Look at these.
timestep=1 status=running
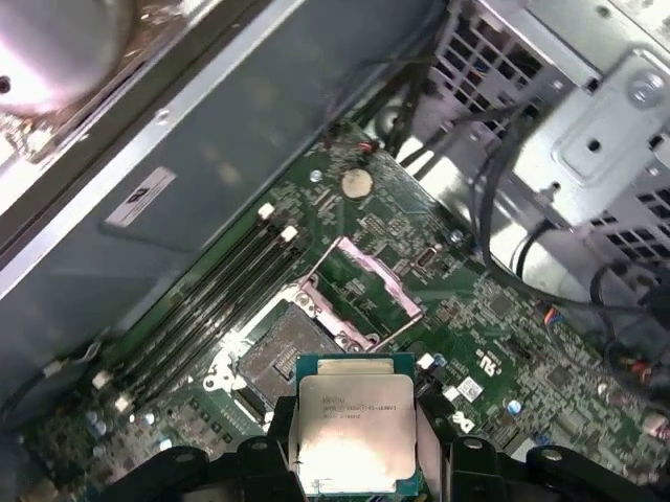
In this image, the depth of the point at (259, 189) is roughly 10.6 inches.
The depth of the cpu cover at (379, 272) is 10.7 inches.
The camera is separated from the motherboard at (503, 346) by 10.5 inches.
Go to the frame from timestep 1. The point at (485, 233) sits 9.2 inches from the camera.
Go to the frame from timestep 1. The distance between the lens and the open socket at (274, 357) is 10.4 inches.
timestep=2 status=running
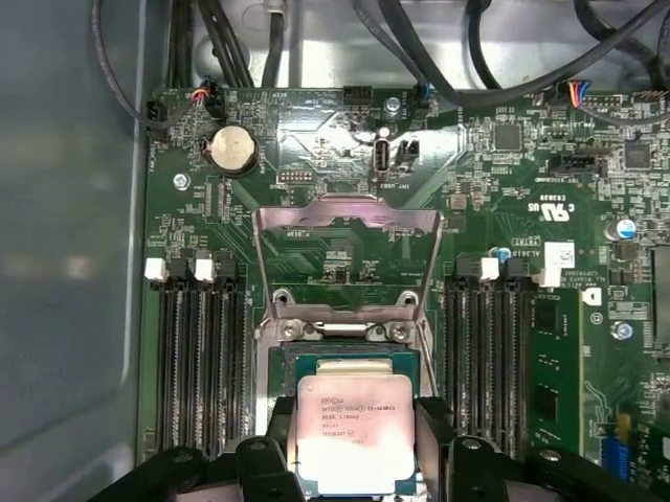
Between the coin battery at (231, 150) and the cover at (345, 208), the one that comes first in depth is the cover.
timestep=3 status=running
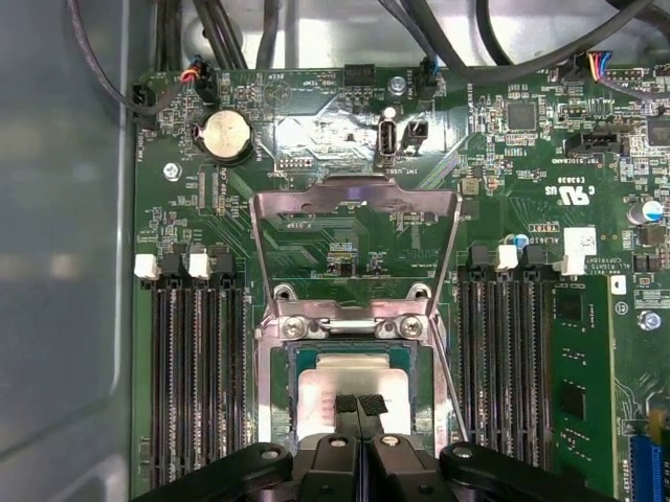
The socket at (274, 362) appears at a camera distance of 6.5 inches.
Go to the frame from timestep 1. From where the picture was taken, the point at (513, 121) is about 8.3 inches away.
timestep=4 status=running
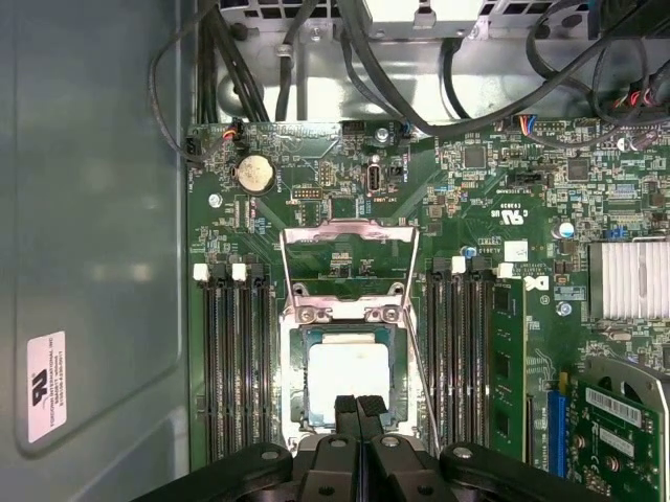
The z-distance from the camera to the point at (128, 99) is 6.9 inches.
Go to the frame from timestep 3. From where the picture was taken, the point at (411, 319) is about 6.4 inches away.
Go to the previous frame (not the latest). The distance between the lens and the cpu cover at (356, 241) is 6.7 inches.
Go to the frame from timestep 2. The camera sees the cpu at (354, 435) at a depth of 6.0 inches.
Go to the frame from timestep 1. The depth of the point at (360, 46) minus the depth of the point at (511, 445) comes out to -1.5 inches.
